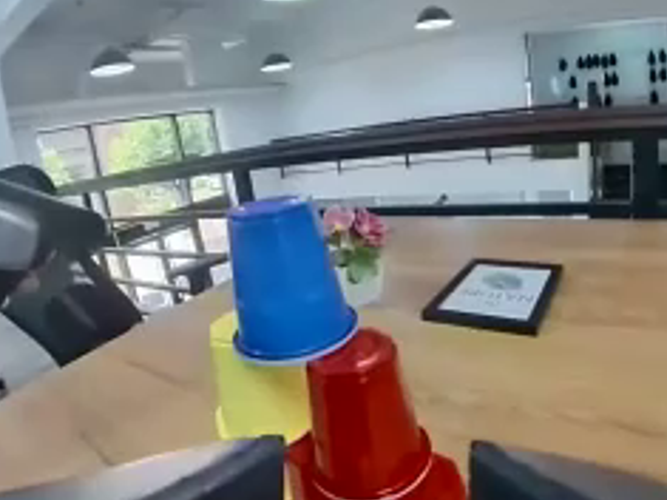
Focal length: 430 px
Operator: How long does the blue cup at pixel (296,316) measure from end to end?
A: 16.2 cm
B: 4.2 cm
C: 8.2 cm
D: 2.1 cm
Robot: C
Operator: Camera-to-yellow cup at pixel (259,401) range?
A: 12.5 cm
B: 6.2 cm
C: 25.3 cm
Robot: C
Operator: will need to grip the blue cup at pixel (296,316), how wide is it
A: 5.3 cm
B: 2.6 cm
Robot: A
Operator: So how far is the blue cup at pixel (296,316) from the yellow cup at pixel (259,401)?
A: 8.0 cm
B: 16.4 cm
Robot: A
